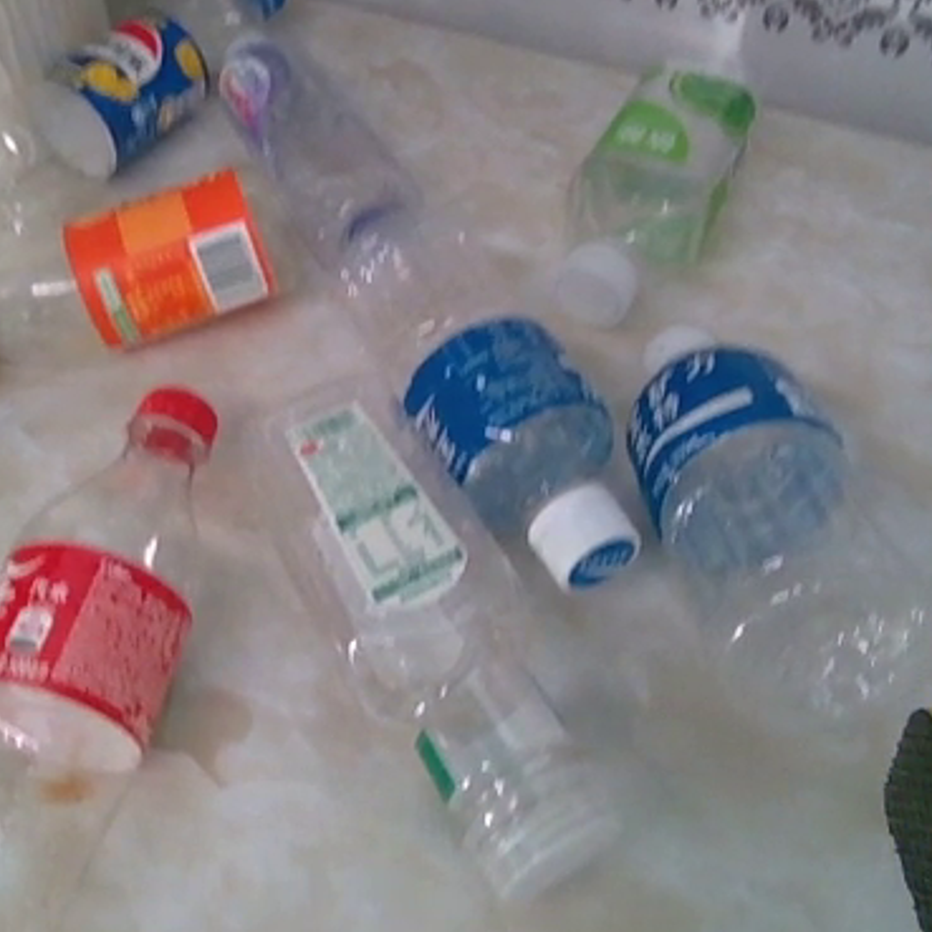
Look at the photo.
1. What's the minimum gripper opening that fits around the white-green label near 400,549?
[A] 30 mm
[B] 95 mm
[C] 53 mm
[A]
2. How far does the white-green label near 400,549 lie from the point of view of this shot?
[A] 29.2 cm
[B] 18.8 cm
[A]
